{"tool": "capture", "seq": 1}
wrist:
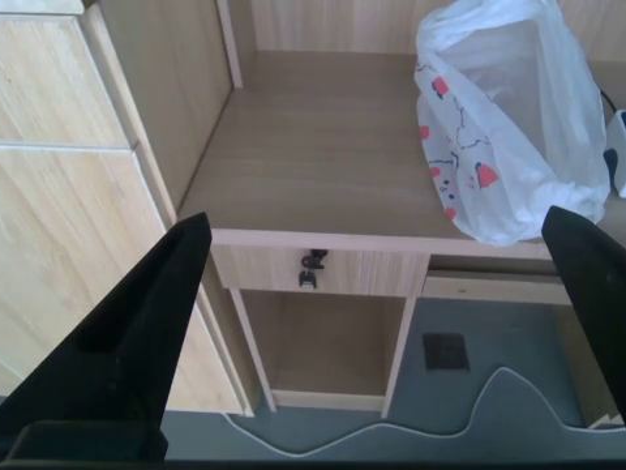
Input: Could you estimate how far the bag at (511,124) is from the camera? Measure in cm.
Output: I'd say 43.6 centimetres.
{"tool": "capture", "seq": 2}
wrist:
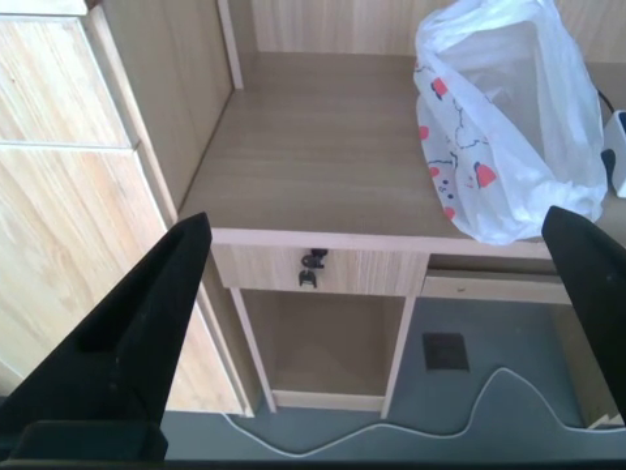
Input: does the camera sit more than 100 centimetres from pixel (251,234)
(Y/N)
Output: N.
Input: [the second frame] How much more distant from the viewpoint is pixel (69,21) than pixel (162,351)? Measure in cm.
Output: About 25.9 centimetres.
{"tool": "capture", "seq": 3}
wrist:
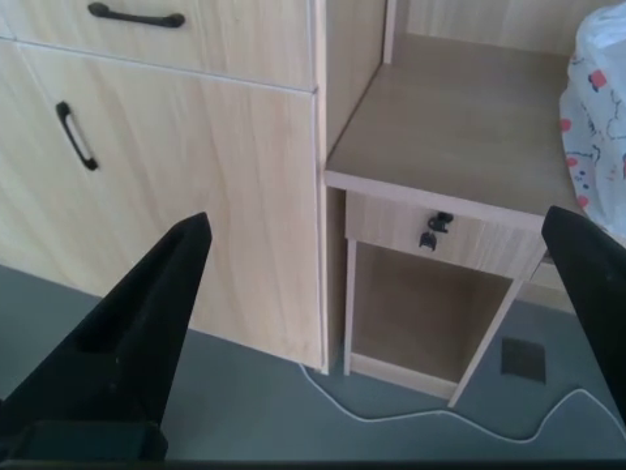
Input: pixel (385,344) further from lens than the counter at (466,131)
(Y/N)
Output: Y.
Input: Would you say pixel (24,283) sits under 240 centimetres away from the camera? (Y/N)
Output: Y.
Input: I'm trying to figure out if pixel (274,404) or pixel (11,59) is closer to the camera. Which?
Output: That's pixel (11,59).
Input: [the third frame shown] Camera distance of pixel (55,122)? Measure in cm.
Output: Roughly 70.5 centimetres from the viewpoint.
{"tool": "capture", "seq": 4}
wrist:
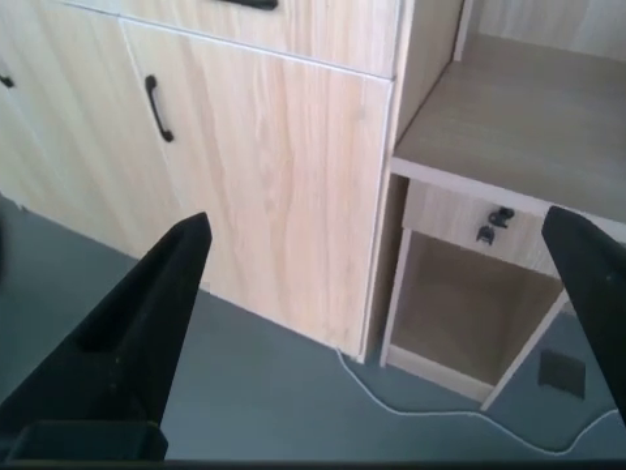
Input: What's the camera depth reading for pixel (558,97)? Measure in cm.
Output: Estimated at 68.9 centimetres.
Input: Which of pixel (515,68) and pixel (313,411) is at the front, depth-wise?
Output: Pixel (515,68) sits closer.
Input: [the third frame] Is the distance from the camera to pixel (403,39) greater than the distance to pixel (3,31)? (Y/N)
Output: Y.
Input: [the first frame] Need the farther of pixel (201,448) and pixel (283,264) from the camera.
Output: Pixel (201,448) is deeper.
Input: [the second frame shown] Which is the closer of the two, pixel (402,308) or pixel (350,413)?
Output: It's pixel (402,308).
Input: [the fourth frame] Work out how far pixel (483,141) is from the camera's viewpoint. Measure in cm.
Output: Somewhere near 61.9 centimetres.
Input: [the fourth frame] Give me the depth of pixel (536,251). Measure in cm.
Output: Depth: 60.7 centimetres.
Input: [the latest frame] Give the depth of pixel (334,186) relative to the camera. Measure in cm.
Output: Roughly 68.7 centimetres from the viewpoint.
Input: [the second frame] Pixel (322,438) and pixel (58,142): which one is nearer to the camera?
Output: Pixel (58,142) is closer to the camera.
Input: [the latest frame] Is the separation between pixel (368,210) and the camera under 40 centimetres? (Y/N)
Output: N.
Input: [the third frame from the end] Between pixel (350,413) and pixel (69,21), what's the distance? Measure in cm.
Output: It comes to 93.6 centimetres.
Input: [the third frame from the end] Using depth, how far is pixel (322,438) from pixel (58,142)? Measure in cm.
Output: Roughly 82.8 centimetres.
